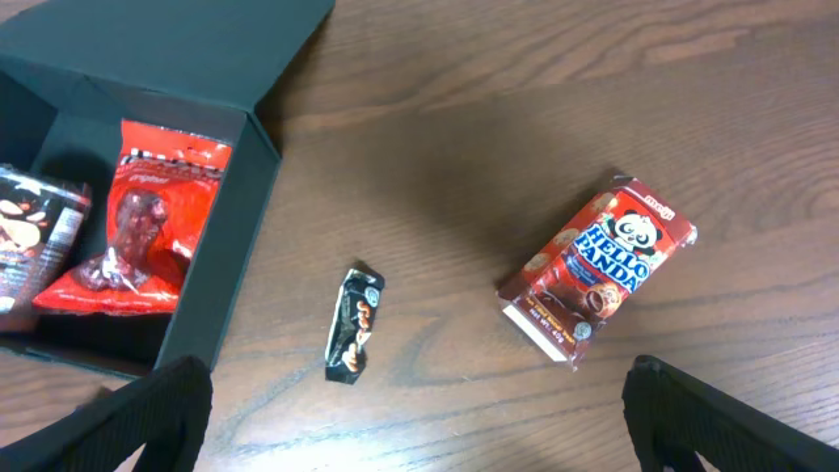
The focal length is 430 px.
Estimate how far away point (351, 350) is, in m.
0.305
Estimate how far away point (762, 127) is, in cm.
39.5
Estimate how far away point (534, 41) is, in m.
0.404
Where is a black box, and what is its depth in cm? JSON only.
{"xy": [167, 63], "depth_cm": 29.5}
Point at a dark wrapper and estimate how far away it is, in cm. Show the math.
Position in the image: (362, 286)
Edges: (339, 381), (364, 273)
Apparent span = sqrt((364 - 339)**2 + (381 - 273)**2) = 111 px
Actual span ~ 7.9 cm
Distance = focal length * actual span / apparent span = 430 * 7.9 / 111 = 30.6 cm
